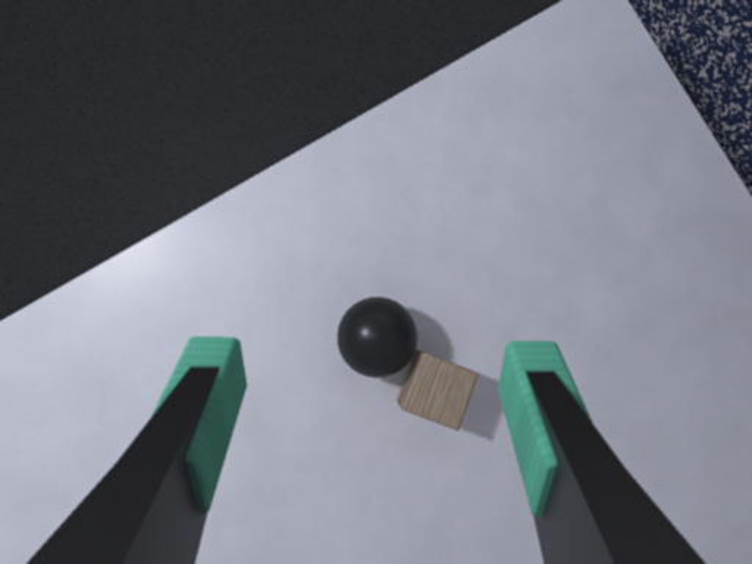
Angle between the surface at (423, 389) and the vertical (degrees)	90°
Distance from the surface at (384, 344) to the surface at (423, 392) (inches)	2 inches
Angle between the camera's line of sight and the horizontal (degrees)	85°
